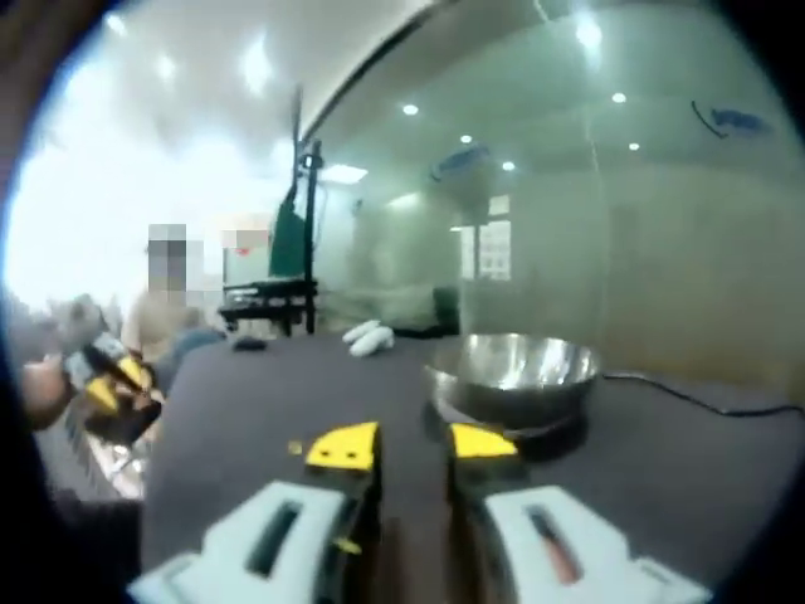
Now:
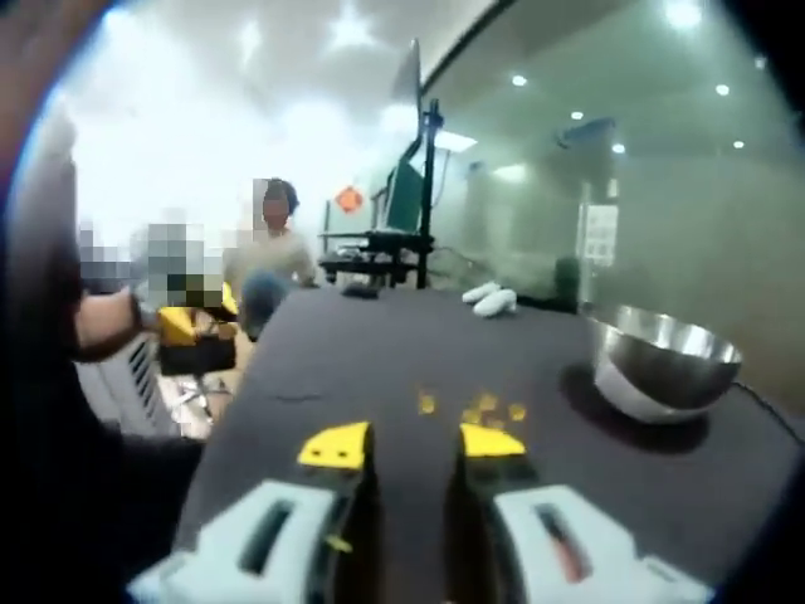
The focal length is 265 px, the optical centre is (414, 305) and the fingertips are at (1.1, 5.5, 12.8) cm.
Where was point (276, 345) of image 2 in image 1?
[185, 402]
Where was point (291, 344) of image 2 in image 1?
[198, 400]
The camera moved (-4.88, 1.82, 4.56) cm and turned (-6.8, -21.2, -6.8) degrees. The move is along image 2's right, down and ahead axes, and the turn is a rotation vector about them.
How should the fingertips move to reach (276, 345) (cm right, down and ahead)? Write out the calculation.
Same point in image 1: (185, 402)
Lens distortion: too large to triangulate
Estimated depth: about 31.1 cm
Right of the camera: about -18.2 cm
Down from the camera: about 5.3 cm
Offset = (right, down, depth) - fingertips = (-18.2, 5.3, 31.1) - (1.1, 5.5, 12.8) = (-19.3, -0.2, 18.3) cm
Would the fingertips close on that exact spot? no
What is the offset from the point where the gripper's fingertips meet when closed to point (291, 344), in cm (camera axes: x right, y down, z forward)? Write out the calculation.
Same point in image 1: (198, 400)
Lens distortion: too large to triangulate
Estimated depth: about 32.1 cm
Right of the camera: about -16.3 cm
Down from the camera: about 5.1 cm
Offset = (right, down, depth) - fingertips = (-16.3, 5.1, 32.1) - (1.1, 5.5, 12.8) = (-17.4, -0.4, 19.3) cm
Would the fingertips close on that exact spot? no
